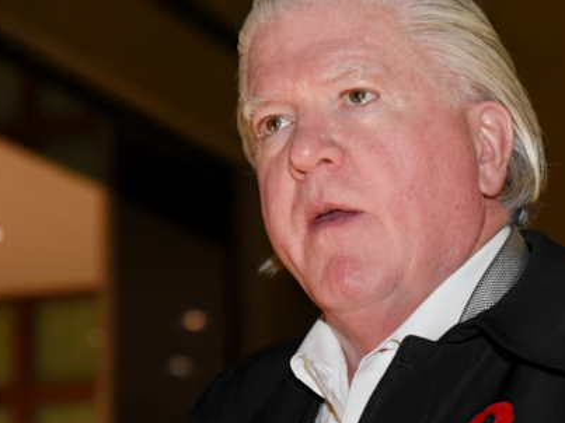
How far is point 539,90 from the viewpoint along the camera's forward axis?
35.5 feet

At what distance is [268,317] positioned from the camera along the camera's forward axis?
753 cm

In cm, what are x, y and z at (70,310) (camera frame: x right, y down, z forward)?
(-188, 88, 1098)

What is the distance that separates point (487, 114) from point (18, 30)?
4.19 m

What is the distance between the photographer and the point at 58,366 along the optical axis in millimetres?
10718

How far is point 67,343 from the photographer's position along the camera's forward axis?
10933 mm

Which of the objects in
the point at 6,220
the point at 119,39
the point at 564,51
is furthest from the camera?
the point at 564,51

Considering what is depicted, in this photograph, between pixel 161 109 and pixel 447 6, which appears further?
pixel 161 109

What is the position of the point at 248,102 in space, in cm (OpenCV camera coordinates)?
(-5, -15, 170)

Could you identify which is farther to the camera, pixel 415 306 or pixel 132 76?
pixel 132 76

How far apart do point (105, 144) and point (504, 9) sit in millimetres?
4644

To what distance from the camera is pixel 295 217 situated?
160 cm

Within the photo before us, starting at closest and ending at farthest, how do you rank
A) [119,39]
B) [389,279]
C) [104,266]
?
[389,279], [119,39], [104,266]

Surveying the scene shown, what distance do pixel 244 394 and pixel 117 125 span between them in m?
4.96

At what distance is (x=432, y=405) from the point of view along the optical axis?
1.41 metres

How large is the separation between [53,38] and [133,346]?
84.8 inches

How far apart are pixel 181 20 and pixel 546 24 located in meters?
5.19

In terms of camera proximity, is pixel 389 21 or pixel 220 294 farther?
pixel 220 294

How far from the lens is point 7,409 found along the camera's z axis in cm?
1067

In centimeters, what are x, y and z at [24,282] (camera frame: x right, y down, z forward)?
(-227, 62, 1093)

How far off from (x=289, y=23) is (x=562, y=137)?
9.55 metres

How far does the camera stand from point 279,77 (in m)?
1.62

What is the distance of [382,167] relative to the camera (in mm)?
1541
